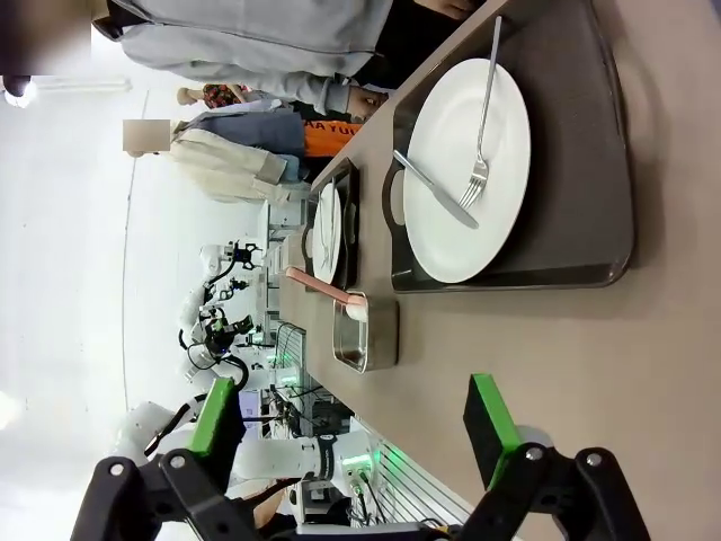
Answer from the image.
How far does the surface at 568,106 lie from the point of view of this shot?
The surface at 568,106 is at a depth of 30.5 cm.
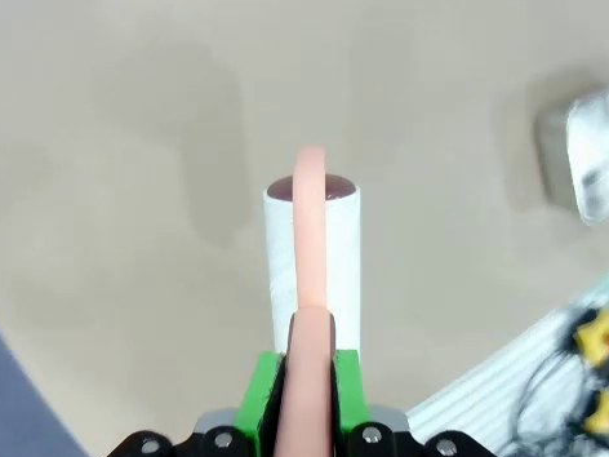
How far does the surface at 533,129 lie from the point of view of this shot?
The surface at 533,129 is at a depth of 44.4 cm.
